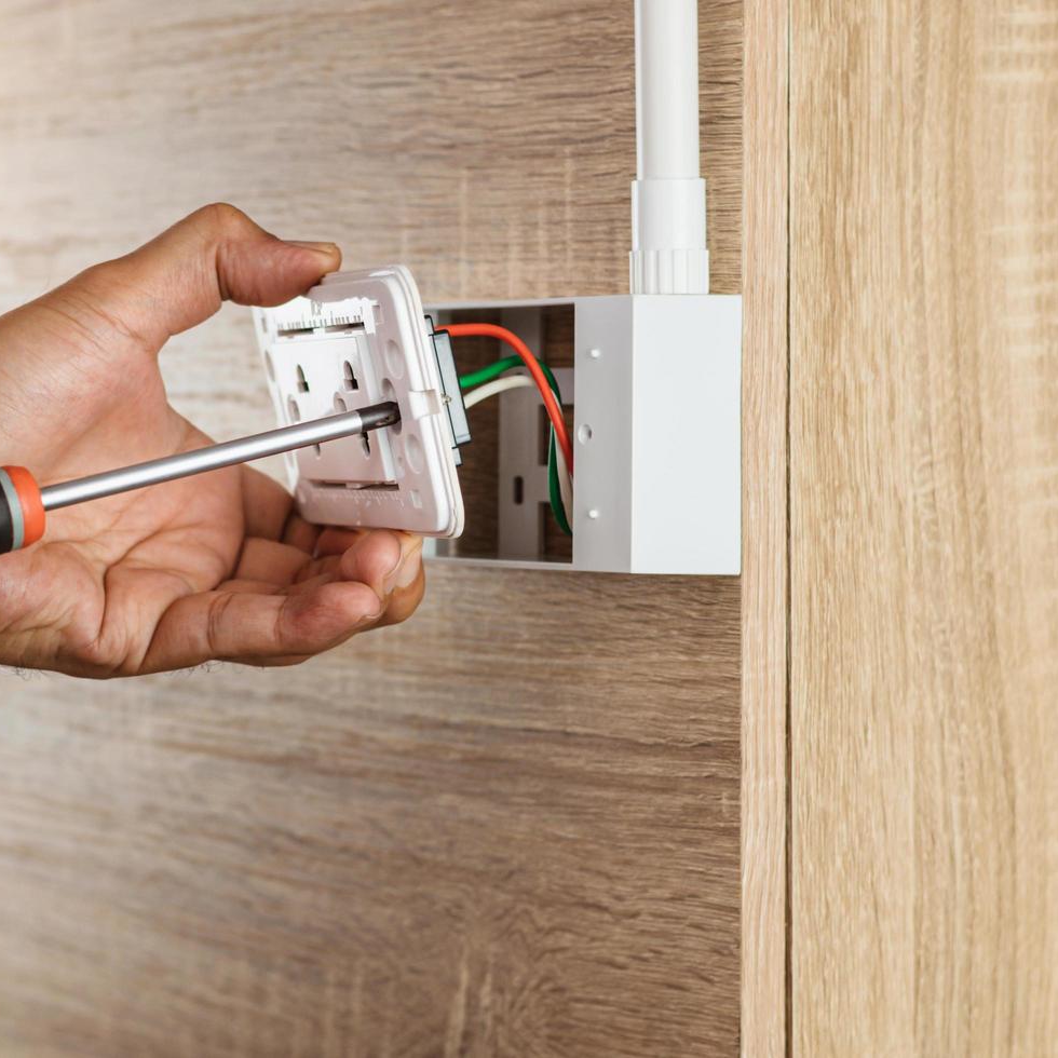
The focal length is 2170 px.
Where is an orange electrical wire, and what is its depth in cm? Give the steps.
Pixel: (534, 375)
Edge pixels: (480, 324), (572, 473)
Apparent span = √((572 − 480)² + (473 − 324)²) = 175 px
True span ≈ 4.8 cm
Depth = focal length × true span ÷ apparent span = 2170 × 4.8 ÷ 175 = 59.5 cm
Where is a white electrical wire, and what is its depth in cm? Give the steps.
Pixel: (519, 384)
Edge pixels: (491, 381), (572, 502)
Apparent span = √((572 − 491)² + (502 − 381)²) = 146 px
True span ≈ 4.1 cm
Depth = focal length × true span ÷ apparent span = 2170 × 4.1 ÷ 146 = 60.9 cm
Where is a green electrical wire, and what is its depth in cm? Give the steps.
Pixel: (552, 448)
Edge pixels: (498, 361), (572, 534)
Apparent span = √((572 − 498)² + (534 − 361)²) = 188 px
True span ≈ 5.3 cm
Depth = focal length × true span ÷ apparent span = 2170 × 5.3 ÷ 188 = 61.2 cm
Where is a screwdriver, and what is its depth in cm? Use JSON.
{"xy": [25, 506], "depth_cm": 53.1}
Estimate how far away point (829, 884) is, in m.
0.573
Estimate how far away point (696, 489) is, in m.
0.567
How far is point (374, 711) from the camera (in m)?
0.660
